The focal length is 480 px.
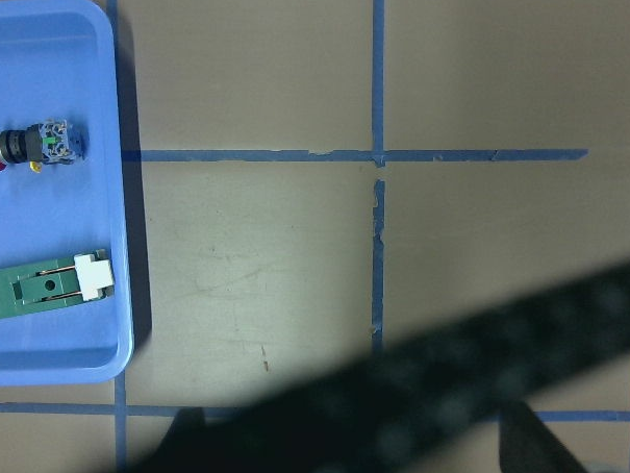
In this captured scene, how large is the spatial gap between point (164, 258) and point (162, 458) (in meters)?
0.364

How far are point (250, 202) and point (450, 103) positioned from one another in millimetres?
199

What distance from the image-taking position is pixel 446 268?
1.434 feet

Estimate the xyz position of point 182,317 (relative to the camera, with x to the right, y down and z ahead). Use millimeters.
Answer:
(-123, 75, 446)

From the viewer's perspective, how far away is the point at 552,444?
0.369ft

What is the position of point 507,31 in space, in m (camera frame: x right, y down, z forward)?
(0.169, -0.180, 0.424)

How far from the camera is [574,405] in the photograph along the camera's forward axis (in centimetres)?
44.1

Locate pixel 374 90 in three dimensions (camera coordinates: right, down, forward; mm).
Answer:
(53, -130, 430)

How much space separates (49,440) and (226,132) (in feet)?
1.105

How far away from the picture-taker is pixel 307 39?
429 mm

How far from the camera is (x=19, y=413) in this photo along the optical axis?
0.455 m

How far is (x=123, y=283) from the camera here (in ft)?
1.367

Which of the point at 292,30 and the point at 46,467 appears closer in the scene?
the point at 292,30

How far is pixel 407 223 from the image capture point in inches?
17.15

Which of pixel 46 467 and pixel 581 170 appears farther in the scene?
pixel 46 467

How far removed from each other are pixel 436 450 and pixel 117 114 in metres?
0.417

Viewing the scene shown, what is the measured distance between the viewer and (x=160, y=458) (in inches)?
3.80

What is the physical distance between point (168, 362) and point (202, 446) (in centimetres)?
36.9

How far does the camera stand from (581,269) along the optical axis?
434mm

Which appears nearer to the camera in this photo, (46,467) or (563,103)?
(563,103)

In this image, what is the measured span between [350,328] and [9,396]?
0.330 m
